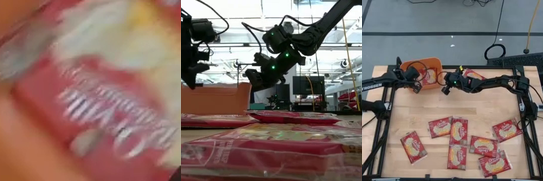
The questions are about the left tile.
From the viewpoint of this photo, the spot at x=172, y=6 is 19cm away.
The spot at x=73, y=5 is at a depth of 21cm.
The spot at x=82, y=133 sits 20cm from the camera.
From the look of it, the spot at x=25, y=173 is 21cm from the camera.
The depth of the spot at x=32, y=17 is 22cm.
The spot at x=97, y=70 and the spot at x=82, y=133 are 3cm apart.
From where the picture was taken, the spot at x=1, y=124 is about 22cm away.
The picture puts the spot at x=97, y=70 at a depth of 20cm.
